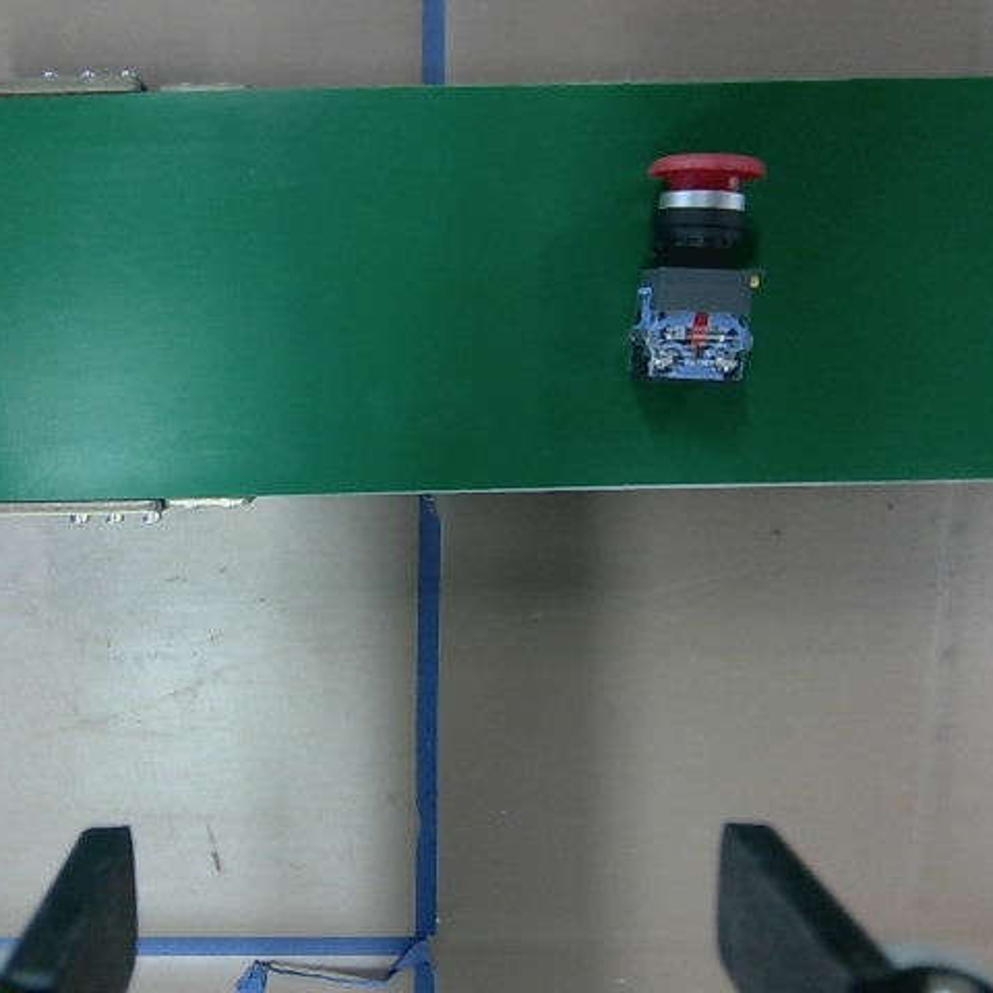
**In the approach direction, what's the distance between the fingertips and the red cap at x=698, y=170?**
0.202 metres

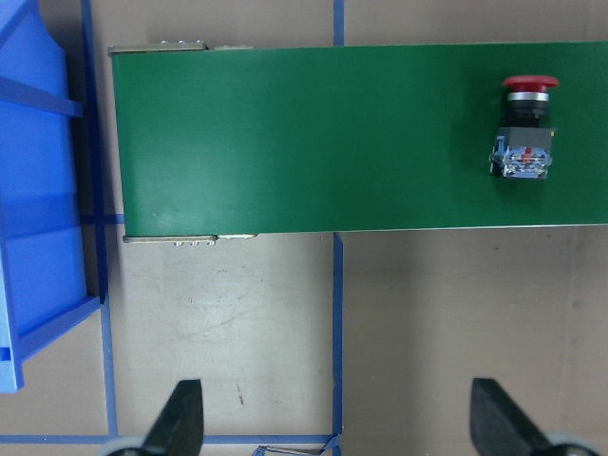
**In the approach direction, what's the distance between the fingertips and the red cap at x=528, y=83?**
0.204 metres

